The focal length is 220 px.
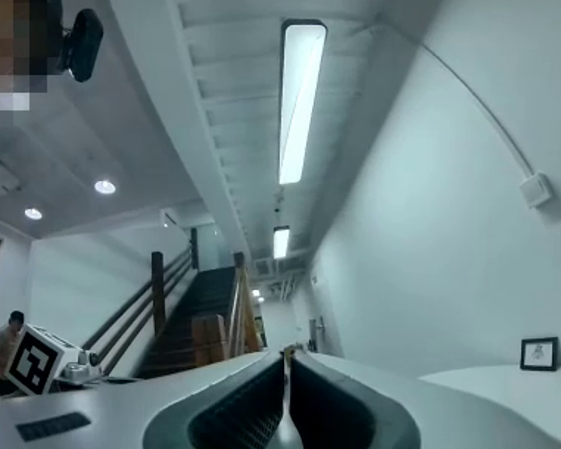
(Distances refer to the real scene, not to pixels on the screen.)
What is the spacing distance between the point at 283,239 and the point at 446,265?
2232mm

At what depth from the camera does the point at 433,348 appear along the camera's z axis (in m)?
1.05

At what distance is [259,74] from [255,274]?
369.9 centimetres

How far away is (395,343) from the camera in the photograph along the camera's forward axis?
1.50 metres

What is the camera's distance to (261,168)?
2.18 meters

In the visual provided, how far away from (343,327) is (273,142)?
95.67 inches

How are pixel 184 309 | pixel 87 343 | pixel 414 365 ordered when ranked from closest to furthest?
pixel 414 365 < pixel 87 343 < pixel 184 309

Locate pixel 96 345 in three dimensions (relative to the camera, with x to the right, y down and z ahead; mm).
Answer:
(-1895, 1186, 1703)

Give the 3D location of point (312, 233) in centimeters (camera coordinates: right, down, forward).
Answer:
(54.6, 14.7, 372.8)

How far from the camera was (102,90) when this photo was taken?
4.423 ft

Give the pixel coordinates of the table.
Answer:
[551, 386]

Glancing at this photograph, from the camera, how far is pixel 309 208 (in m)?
3.11

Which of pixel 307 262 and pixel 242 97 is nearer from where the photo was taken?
pixel 242 97

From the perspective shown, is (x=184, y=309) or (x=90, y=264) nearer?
(x=90, y=264)

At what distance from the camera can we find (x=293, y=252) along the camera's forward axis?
4.01m

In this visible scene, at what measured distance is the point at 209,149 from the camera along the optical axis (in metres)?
1.53

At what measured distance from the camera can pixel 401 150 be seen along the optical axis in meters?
1.20

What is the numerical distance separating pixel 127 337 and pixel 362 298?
9.006ft
